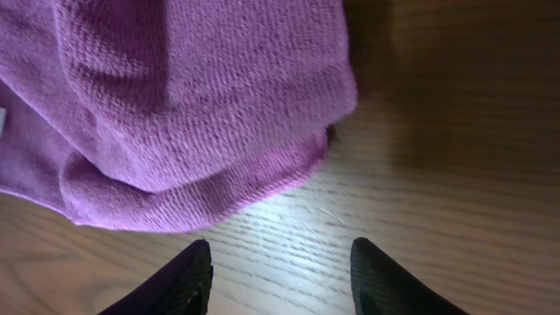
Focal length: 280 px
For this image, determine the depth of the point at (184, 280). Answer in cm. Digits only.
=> 7.0
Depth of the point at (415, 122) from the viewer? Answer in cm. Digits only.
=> 11.3
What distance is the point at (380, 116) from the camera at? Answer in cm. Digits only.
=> 11.7
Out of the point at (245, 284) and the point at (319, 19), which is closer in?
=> point at (319, 19)
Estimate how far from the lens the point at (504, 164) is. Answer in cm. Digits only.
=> 10.5
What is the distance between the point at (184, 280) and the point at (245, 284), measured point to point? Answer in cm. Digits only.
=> 10.3
